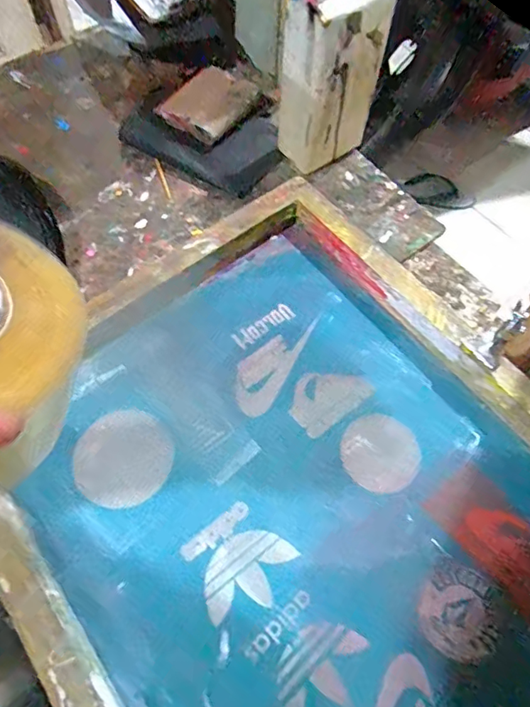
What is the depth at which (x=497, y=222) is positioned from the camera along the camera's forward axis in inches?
57.59

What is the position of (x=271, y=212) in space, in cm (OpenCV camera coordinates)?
(0.7, -15.4, 54.0)

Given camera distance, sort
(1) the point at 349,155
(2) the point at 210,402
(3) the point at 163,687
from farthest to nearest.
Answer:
1. (1) the point at 349,155
2. (2) the point at 210,402
3. (3) the point at 163,687

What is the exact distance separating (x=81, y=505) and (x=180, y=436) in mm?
103

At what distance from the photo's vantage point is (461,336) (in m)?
0.471

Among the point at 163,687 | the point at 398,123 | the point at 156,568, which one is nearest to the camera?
the point at 163,687

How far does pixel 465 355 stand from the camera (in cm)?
46.8

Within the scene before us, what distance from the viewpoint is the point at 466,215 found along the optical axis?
1.457 m

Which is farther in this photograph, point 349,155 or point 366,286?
point 349,155

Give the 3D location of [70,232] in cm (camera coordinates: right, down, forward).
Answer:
(-22.4, -14.0, 56.7)

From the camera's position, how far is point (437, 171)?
141.7cm

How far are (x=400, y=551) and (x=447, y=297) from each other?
0.426m

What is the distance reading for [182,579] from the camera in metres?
0.414

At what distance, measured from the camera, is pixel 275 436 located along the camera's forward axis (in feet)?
1.528

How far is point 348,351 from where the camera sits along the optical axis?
19.90 inches

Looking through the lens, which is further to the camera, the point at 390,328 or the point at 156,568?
the point at 390,328

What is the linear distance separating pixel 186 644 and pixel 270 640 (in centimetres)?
6.6

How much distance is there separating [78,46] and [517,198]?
51.48 inches

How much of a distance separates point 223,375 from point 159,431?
0.270 feet

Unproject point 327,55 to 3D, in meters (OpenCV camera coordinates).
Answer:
(0.061, -0.290, 0.479)

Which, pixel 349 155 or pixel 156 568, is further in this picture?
pixel 349 155

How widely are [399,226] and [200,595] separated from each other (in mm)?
440

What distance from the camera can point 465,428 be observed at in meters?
0.472
